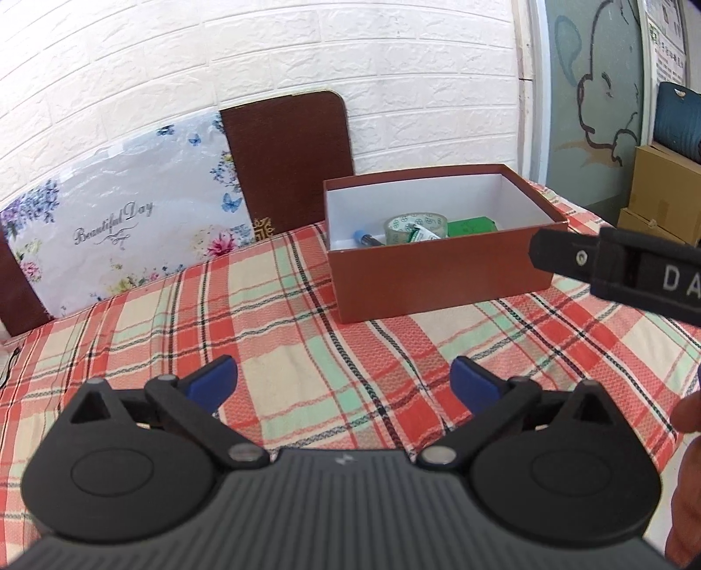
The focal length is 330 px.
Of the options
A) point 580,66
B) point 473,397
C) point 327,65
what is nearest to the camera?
point 473,397

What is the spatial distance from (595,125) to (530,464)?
3.887 ft

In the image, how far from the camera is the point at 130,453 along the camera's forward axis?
52 mm

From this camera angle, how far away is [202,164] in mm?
475

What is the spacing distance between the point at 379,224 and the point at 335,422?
12.42 inches

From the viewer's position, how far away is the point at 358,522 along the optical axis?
4.3 centimetres

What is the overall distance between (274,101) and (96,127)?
12.23 inches

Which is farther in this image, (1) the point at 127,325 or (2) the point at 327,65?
(2) the point at 327,65

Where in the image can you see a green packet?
(473, 226)

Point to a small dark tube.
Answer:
(368, 239)

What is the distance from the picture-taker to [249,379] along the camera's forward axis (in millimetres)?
328

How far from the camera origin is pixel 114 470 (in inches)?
1.79

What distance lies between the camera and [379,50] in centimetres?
48.8

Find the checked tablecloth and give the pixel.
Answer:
(175, 325)

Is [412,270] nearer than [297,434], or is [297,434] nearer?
[297,434]

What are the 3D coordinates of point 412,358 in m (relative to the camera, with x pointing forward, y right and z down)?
(0.324, 0.073, 0.077)

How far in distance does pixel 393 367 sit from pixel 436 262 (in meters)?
0.12

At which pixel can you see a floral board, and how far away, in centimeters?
(118, 228), 46.4 centimeters

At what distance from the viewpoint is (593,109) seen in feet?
2.29

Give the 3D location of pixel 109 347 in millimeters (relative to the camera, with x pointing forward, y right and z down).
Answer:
(383, -336, 94)

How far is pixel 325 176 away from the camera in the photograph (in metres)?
0.56

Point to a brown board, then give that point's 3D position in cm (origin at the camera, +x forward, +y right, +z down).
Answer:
[289,162], at (52.9, -8.7, -20.6)
